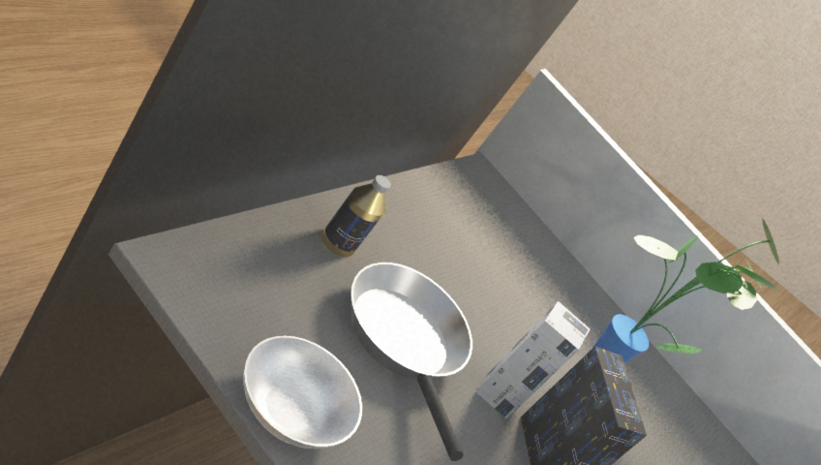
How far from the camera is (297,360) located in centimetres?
156.7

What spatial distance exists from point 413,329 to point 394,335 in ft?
0.17

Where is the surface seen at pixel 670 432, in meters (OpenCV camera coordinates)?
(0.508, 0.391, 2.012)

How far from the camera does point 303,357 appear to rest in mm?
1569

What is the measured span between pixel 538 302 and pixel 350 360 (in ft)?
1.78

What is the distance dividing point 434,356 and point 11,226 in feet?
4.63

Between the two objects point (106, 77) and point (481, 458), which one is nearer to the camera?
point (481, 458)

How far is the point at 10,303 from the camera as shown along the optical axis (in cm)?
249.9

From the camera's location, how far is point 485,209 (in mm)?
2201

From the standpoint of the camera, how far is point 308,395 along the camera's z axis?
5.108ft

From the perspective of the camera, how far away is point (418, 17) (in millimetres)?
1749

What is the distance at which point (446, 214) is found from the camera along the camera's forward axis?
6.914 feet

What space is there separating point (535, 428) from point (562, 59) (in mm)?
3442

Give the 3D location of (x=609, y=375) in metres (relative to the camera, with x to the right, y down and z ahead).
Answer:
(0.318, 0.228, 1.646)

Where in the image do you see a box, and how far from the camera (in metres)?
[585,415], 1.645 metres

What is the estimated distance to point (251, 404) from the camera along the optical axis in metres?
1.43

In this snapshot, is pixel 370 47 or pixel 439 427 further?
pixel 370 47

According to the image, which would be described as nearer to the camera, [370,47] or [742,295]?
[370,47]
